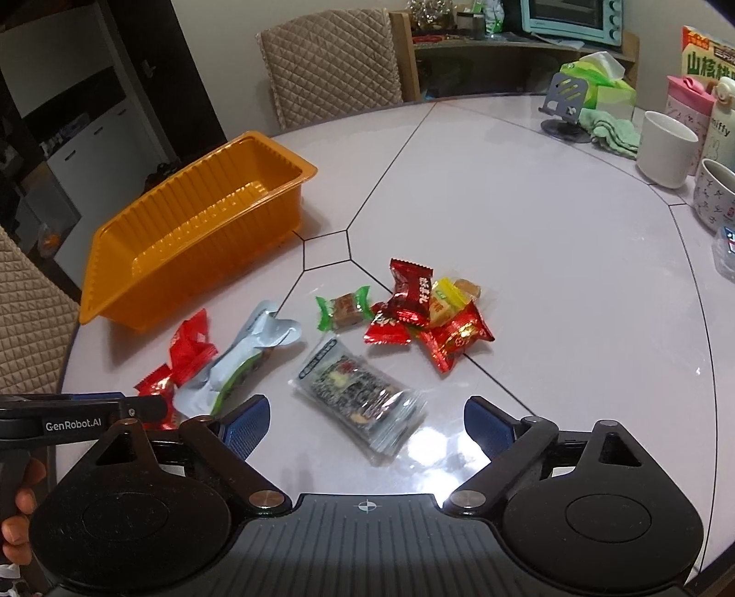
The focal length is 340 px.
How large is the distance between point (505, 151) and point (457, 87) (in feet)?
3.480

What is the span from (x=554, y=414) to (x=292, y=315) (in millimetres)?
216

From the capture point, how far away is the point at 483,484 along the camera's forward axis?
0.201 ft

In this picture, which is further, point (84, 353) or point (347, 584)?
point (84, 353)

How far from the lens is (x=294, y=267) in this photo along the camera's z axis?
32.0 cm

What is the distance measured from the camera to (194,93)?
2.181 meters

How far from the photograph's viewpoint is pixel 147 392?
0.741 feet

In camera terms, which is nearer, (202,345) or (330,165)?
(202,345)

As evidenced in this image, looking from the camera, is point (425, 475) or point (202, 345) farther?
point (202, 345)

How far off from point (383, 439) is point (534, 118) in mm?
548

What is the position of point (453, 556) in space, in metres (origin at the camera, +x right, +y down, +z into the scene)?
(0.013, 0.037, 0.043)

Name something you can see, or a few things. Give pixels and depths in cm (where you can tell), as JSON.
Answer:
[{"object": "clear dark-printed packet", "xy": [363, 395]}, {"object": "pink bottle", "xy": [687, 108]}, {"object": "phone stand", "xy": [568, 106], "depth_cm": 36.0}, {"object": "silver pouch", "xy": [244, 358], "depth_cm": 23.7}, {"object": "empty orange tray", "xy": [106, 276], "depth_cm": 31.7}]

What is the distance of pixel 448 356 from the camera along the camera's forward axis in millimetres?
225

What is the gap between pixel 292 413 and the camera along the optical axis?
0.231 m

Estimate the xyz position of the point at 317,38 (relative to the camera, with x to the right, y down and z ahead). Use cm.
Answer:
(-15.6, -89.7, 82.9)

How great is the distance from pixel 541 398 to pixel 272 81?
1.179 meters

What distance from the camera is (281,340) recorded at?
250 mm

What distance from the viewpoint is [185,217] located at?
41.8 cm
